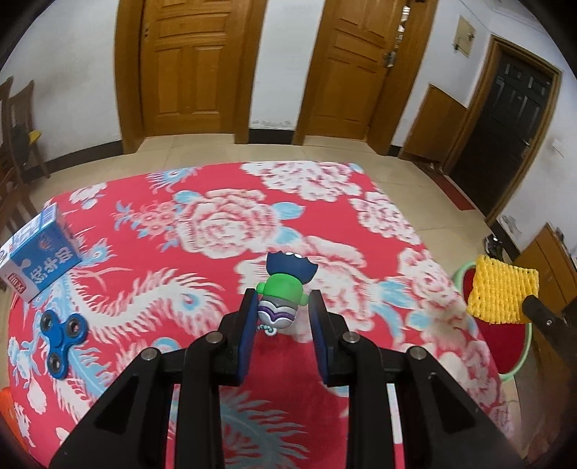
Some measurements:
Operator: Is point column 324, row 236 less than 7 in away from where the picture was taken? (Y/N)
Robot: N
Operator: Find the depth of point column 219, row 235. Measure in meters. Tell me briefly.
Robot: Point column 219, row 235 is at a depth of 0.223 m.
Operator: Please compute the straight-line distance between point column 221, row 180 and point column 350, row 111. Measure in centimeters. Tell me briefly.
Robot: As the crow flies, point column 221, row 180 to point column 350, row 111 is 197.4 cm.
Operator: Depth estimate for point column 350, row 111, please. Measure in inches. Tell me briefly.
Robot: The z-distance from the camera to point column 350, row 111 is 69.5 in.
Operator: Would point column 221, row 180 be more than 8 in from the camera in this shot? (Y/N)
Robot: Y
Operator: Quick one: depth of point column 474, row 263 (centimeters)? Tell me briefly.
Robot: The depth of point column 474, row 263 is 31.3 cm.
